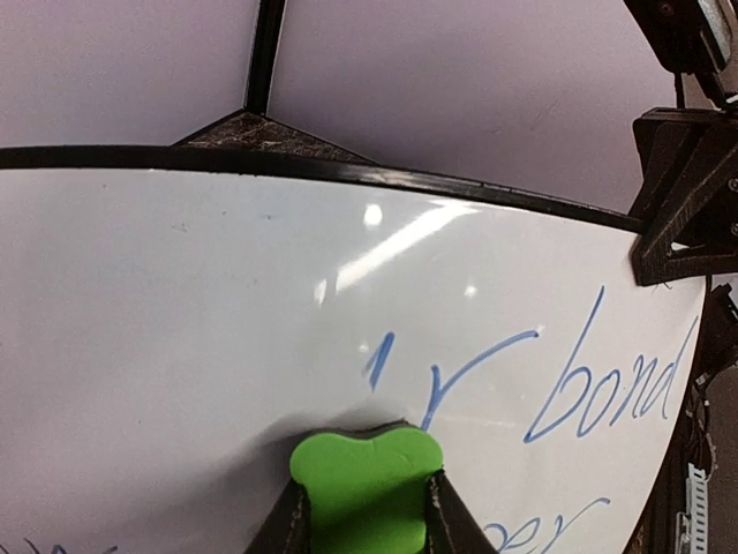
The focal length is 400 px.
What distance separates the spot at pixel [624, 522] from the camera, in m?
0.148 meters
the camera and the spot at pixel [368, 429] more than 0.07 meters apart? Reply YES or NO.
YES
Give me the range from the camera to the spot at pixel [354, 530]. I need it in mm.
81 millimeters
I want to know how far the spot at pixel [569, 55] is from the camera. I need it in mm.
427 millimeters
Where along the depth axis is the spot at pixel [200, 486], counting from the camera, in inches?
3.6 inches
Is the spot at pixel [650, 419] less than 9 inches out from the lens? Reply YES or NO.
YES
